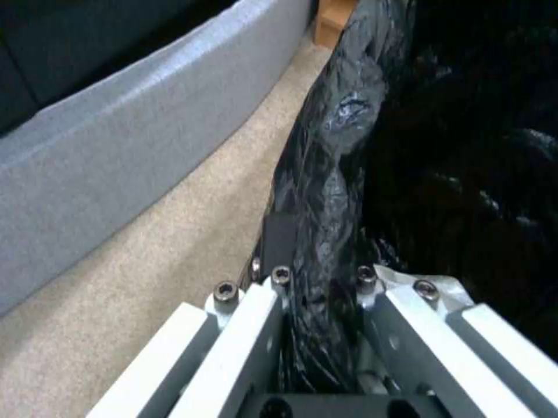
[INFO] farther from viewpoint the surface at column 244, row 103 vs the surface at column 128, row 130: The surface at column 244, row 103.
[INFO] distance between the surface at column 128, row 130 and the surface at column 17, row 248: 184 mm.
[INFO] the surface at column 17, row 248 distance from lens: 377 mm.
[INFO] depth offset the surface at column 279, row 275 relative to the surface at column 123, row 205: -376 mm.
